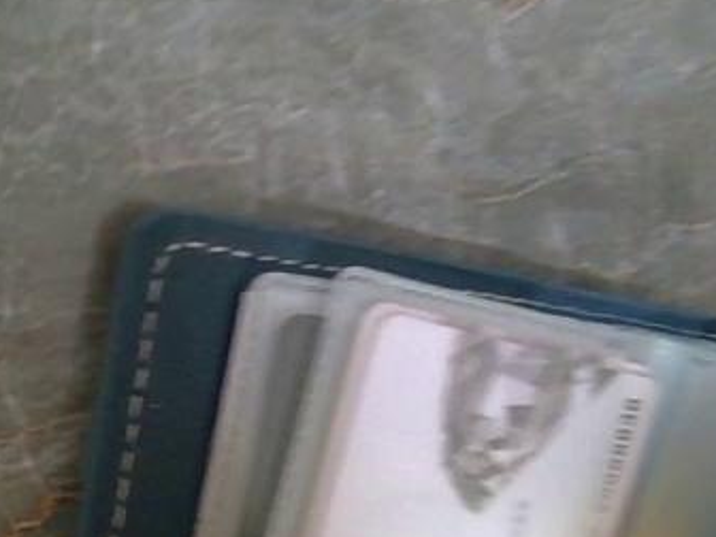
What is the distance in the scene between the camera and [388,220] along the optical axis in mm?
104

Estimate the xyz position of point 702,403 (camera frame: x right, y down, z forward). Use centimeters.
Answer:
(5.8, 2.3, 14.6)

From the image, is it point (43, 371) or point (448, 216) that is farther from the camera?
point (448, 216)

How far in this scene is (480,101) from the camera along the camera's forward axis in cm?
11.0

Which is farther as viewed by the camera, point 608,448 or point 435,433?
point 608,448

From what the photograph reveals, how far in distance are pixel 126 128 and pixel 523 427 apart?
66 mm

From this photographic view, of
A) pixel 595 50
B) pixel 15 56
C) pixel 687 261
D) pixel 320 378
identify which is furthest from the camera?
pixel 687 261

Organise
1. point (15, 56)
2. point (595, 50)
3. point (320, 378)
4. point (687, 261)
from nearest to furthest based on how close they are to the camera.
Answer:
1. point (15, 56)
2. point (320, 378)
3. point (595, 50)
4. point (687, 261)

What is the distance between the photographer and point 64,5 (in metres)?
0.08

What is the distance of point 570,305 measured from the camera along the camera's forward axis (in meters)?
0.12

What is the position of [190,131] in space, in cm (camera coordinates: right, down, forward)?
(-1.7, -1.4, 8.7)

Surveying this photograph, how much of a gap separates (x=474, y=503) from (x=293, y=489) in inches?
1.10

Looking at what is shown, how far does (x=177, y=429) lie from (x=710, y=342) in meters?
0.10

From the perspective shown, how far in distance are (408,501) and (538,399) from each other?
2.5 cm

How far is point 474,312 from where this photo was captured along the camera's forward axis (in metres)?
0.11

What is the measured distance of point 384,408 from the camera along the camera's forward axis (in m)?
0.10

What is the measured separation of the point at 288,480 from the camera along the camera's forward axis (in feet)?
0.32

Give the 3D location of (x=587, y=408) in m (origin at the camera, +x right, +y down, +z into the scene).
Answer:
(0.033, 0.020, 0.124)

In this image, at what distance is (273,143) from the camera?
0.09m

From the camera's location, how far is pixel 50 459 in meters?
0.08

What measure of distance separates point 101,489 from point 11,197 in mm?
32
